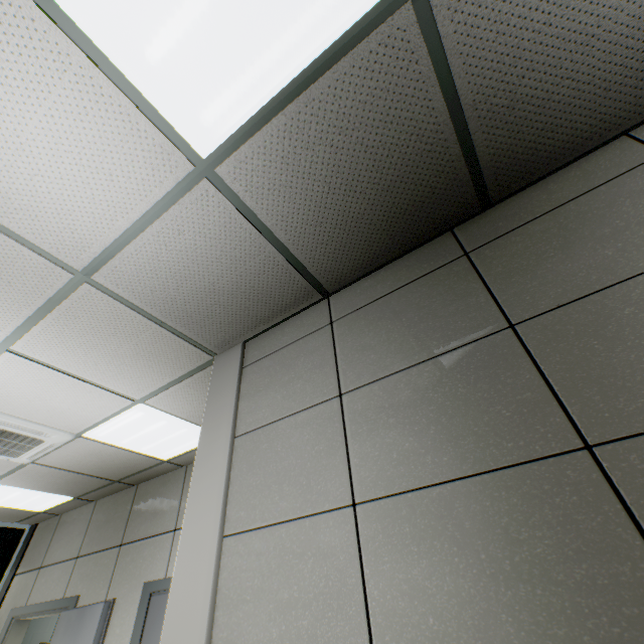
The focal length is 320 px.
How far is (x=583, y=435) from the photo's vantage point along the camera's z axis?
0.98 metres

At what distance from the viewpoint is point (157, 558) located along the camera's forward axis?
11.3 ft

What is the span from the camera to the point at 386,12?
1.11 metres

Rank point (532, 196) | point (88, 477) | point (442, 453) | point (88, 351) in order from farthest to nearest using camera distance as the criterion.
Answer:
point (88, 477) → point (88, 351) → point (532, 196) → point (442, 453)

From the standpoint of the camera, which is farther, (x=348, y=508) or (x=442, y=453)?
(x=348, y=508)

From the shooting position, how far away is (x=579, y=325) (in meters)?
1.15

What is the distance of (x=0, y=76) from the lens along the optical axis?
3.78 ft

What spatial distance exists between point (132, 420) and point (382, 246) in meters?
2.82

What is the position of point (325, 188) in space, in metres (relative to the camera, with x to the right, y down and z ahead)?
(0.02, -0.64, 1.54)

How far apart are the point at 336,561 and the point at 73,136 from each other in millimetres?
1956

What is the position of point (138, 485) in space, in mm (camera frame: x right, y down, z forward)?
(-2475, 2204, 4340)

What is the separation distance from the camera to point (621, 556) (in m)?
0.81

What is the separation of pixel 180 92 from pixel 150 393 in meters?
2.34

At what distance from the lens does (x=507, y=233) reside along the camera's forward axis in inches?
60.7

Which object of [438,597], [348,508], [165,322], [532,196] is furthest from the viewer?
[165,322]

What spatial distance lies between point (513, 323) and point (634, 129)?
3.58 feet

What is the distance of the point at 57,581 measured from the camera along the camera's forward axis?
4230 millimetres

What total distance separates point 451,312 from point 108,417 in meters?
3.14

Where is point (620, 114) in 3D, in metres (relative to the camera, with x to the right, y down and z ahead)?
(1.28, -0.89, 1.39)

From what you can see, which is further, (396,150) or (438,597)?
(396,150)

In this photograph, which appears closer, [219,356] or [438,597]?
[438,597]

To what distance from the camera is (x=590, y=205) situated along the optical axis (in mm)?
1374

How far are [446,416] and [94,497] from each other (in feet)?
18.0
